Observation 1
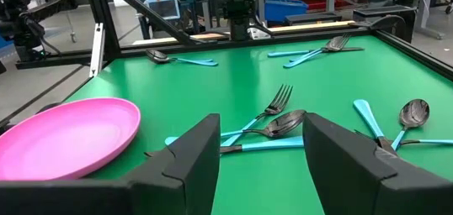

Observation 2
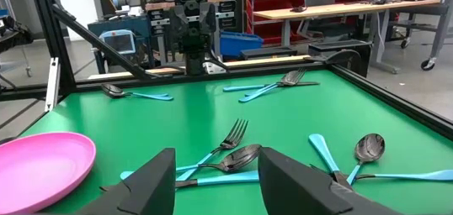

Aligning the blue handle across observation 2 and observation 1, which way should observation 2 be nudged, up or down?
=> up
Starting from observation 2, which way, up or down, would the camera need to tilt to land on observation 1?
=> down
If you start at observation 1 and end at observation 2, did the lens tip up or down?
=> up
